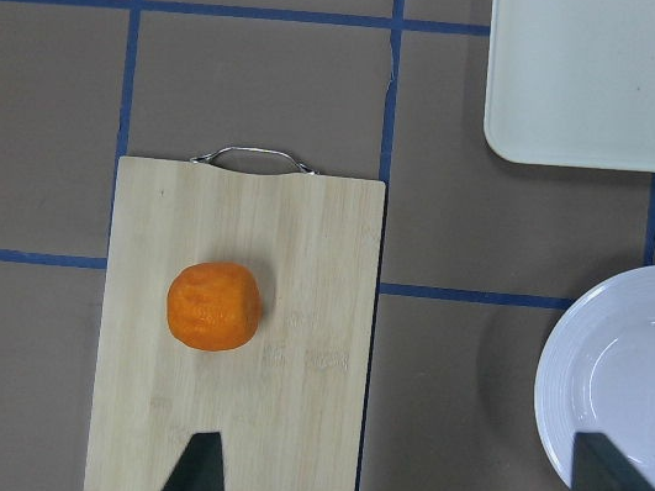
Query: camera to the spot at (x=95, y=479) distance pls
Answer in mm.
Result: 519 mm
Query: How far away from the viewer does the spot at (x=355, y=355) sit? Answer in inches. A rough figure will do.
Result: 20 in
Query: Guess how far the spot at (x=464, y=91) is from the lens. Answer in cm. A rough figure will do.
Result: 51 cm
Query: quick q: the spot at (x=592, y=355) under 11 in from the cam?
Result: no
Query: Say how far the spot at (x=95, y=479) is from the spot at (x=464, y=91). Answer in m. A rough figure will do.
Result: 0.48 m
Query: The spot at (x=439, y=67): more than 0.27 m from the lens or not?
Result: yes
